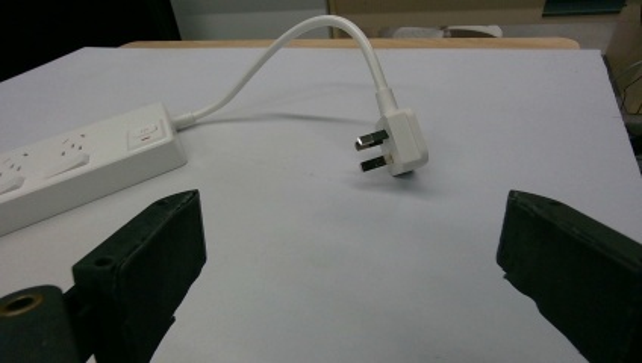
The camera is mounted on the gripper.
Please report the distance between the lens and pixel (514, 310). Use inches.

5.5

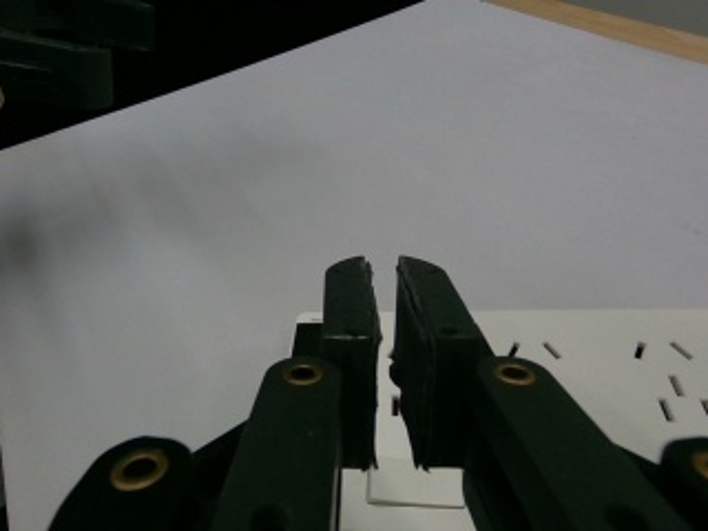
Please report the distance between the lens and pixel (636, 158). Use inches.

11.6

